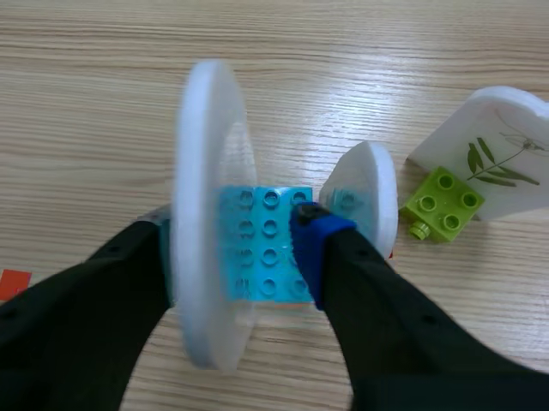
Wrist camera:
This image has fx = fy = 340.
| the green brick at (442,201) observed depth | 8 in |
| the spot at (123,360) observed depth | 3 in |
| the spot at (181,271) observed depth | 3 in |
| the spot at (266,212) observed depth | 5 in |
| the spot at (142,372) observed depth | 8 in |
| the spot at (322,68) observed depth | 9 in |
